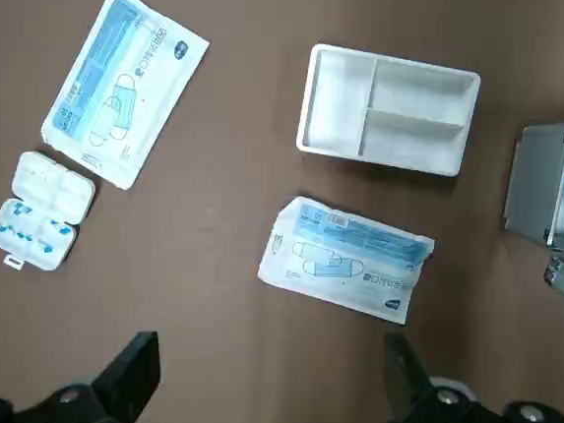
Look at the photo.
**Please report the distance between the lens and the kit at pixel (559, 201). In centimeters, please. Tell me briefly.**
Roughly 45.5 cm.

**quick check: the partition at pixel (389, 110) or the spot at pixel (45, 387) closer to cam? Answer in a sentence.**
The partition at pixel (389, 110) is nearer.

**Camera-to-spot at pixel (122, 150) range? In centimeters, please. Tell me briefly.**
56.2 cm.

